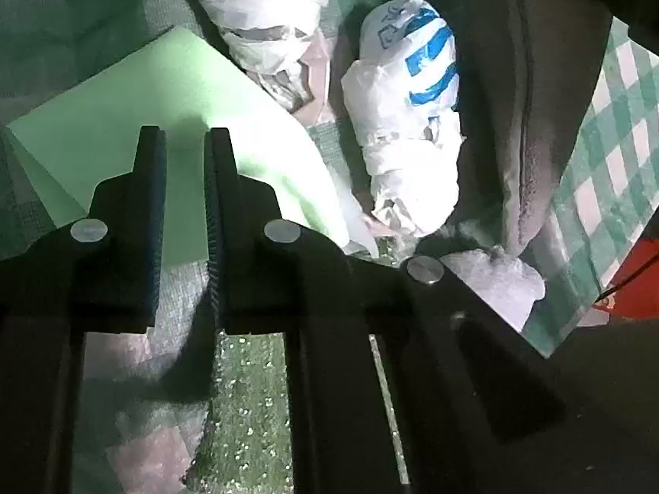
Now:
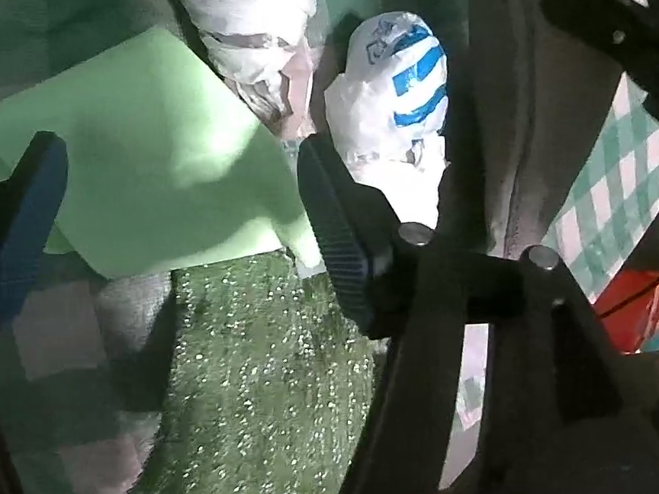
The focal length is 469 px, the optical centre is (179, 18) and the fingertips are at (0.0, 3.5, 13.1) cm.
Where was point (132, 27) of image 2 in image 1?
[154, 29]
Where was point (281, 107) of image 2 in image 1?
[303, 94]
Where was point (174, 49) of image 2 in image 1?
[196, 47]
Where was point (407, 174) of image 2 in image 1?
[427, 151]
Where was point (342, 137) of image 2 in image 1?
[362, 120]
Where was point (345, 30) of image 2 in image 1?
[356, 18]
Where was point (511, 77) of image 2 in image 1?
[507, 38]
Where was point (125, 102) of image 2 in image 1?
[152, 100]
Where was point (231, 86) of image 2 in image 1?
[253, 78]
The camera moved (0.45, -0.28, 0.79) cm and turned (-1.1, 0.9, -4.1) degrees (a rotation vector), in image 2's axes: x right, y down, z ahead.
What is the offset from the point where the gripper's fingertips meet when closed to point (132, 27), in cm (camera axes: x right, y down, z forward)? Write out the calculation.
Same point in image 1: (154, 29)
Lens distortion: small
With the camera's turn undone = (154, 29) rotated by (1.1, -0.9, 4.1) degrees = (146, 18)
Shift in x = 146 - 132 = 14 px
Pixels from centre = 146 - 179 = -33 px
Depth = (focal length * move right - pixels from centre * move ahead) / shift = (469 * 0.45 - (-33) * 0.79) / 14 = (211.05 - (-26.07)) / 14 = 237.12 / 14 = 16.9 cm
Right of the camera = (x - centre x) * depth / focal length = (132 - 179) * 16.9 / 469 = -1.7 cm
Down from the camera = (y - centre y) * depth / focal length = (27 - 18) * 16.9 / 469 = 0.3 cm
Offset = (right, down, depth) - fingertips = (-1.7, 0.3, 16.9) - (0.0, 3.5, 13.1) = (-1.7, -3.2, 3.8) cm
If I closed now, would that point be between the fingertips? no
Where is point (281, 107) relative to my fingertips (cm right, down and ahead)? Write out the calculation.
Same point in image 1: (303, 94)
Lens distortion: small
With the camera's turn undone = (303, 94) rotated by (1.1, -0.9, 4.1) degrees = (289, 93)
Shift in y = 93 - 107 = -14 px
Pixels from centre = 93 - 18 = 75 px
Depth = (focal length * move down - pixels from centre * move ahead) / shift = (469 * (-0.28) - 75 * 0.79) / (-14) = (-131.32 - 59.25) / (-14) = -190.57 / (-14) = 13.6 cm
Right of the camera = (x - centre x) * depth / focal length = (281 - 179) * 13.6 / 469 = 3.0 cm
Down from the camera = (y - centre y) * depth / focal length = (107 - 18) * 13.6 / 469 = 2.6 cm
Offset = (right, down, depth) - fingertips = (3.0, 2.6, 13.6) - (0.0, 3.5, 13.1) = (3.0, -0.9, 0.5) cm
If I closed now, would that point be between the fingertips? maybe
